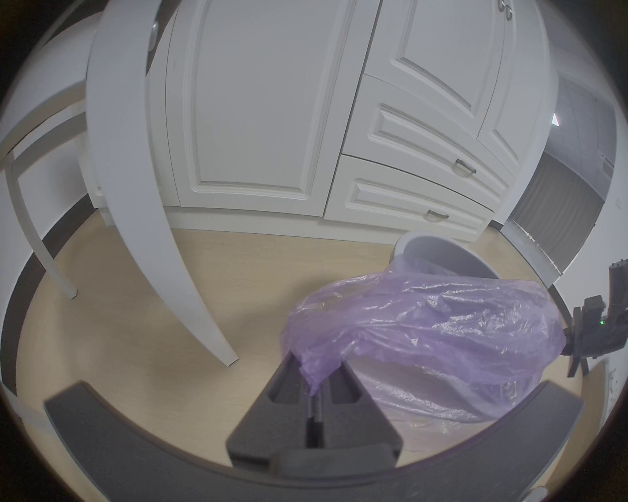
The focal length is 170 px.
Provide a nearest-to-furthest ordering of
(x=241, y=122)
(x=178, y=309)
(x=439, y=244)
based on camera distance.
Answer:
(x=178, y=309), (x=439, y=244), (x=241, y=122)

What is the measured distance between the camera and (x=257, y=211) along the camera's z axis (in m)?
0.442

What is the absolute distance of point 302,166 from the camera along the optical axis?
14.51 inches

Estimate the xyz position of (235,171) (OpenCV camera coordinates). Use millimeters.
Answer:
(-185, -189, 353)

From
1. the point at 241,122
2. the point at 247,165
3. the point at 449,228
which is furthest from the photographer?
the point at 449,228

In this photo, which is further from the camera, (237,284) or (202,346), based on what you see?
(237,284)

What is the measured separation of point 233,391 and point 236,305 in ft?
0.542

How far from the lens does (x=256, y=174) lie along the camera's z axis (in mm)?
366

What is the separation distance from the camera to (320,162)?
365 mm

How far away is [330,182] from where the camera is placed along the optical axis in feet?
1.321

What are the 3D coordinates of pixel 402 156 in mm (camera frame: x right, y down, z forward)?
(224, -241, 364)

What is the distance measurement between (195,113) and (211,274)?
1.188ft

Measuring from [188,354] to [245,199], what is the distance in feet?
1.194

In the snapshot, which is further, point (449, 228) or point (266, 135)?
point (449, 228)

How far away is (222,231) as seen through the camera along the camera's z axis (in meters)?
0.472

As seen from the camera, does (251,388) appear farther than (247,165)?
No

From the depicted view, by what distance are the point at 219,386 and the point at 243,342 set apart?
88 mm

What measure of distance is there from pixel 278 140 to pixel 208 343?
1.252ft

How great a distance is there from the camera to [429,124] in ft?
0.990

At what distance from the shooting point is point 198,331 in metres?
0.134

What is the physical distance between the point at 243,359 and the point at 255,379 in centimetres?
4.0

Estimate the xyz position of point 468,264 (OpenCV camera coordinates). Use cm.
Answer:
(23.9, 2.0, 20.4)

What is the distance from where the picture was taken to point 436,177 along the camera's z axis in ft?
1.333
